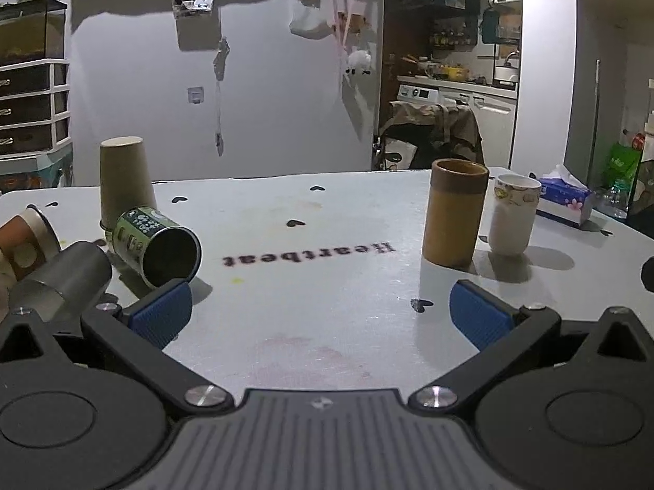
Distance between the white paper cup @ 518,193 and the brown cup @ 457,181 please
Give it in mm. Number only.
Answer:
91
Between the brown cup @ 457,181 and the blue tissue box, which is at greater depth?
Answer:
blue tissue box
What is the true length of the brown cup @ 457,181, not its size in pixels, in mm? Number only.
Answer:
132
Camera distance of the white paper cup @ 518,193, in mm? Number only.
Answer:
434
